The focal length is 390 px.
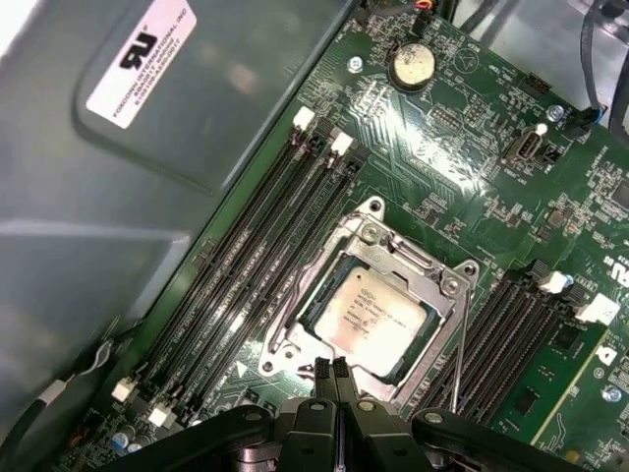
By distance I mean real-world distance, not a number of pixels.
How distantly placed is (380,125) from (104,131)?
0.457 feet

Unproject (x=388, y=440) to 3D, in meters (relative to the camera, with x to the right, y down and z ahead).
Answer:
(0.019, 0.048, 0.094)

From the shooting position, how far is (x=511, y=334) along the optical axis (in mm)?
191

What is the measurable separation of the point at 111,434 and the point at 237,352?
0.077 meters

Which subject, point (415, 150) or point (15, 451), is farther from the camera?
point (415, 150)

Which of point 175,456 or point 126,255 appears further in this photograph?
point 126,255

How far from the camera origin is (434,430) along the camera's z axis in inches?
4.14

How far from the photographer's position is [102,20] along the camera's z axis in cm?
6.7

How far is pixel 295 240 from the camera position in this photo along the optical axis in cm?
19.2

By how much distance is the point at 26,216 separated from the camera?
7.9 cm

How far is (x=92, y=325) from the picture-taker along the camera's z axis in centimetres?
15.8

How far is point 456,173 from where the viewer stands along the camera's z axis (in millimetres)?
194

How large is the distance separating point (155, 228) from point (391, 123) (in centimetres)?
12.2

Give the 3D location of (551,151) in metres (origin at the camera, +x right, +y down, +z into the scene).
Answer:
(0.115, -0.044, 0.185)

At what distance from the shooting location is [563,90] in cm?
20.7

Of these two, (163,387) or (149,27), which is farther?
(163,387)

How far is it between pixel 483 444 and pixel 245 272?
12.8 centimetres

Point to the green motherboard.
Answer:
[462, 128]

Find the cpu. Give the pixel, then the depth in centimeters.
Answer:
(378, 320), 18.6 centimeters
